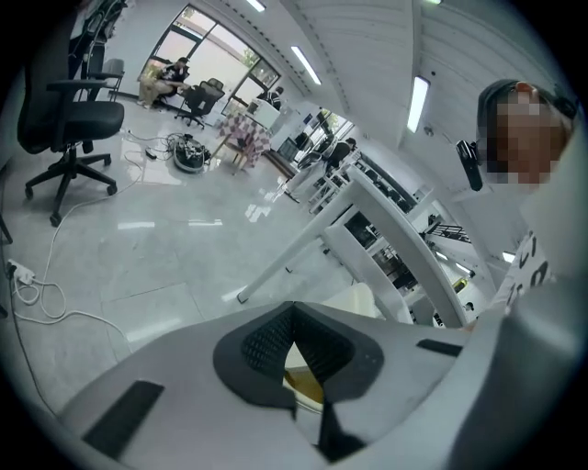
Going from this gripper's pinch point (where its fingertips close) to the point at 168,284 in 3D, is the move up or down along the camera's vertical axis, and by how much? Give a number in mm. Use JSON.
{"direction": "down", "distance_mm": 178}

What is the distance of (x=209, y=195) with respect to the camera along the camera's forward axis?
3.745 ft

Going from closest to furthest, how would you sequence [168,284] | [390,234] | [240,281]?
1. [390,234]
2. [168,284]
3. [240,281]

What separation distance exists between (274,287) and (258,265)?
7.63 inches

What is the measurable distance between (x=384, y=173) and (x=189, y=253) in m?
3.943

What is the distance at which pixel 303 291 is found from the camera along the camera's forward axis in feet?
3.524

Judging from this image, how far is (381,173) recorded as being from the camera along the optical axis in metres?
2.960

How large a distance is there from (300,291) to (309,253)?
312mm

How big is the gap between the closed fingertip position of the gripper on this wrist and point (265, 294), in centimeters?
81.8

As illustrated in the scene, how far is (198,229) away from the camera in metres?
0.835

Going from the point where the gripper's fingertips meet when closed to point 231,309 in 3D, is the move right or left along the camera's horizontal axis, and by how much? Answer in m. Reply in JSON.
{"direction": "left", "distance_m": 0.326}

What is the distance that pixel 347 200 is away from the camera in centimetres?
38.9

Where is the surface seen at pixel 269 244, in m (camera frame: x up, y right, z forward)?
(-0.091, -0.209, 1.229)

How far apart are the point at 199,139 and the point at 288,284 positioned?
2.832 meters

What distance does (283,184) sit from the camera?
3175 millimetres

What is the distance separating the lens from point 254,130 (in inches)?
54.79

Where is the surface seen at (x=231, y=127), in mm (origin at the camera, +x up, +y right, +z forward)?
(1288, -729, 1336)

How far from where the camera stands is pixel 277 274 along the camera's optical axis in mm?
1038

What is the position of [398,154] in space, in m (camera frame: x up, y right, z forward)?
(2.263, 2.969, 3.043)

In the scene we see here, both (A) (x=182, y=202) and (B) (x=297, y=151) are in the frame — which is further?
(B) (x=297, y=151)

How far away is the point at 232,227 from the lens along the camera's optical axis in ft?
3.538

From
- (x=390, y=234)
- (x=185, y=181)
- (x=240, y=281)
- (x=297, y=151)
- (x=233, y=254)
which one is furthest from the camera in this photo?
(x=297, y=151)

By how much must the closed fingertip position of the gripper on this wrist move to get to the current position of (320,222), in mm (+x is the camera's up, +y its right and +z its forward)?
(93, 81, 337)

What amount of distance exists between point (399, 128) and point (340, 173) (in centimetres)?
186.6

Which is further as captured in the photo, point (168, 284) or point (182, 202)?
point (182, 202)

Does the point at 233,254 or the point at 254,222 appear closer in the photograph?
the point at 233,254

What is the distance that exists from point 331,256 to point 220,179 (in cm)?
177.2
